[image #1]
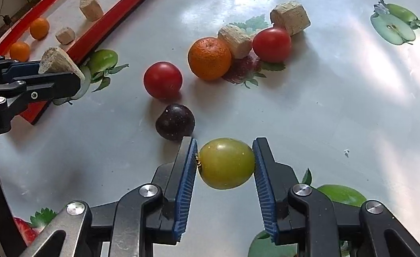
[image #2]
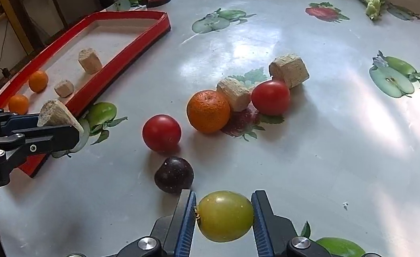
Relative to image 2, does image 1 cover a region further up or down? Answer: down
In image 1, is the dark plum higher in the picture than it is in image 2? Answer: yes
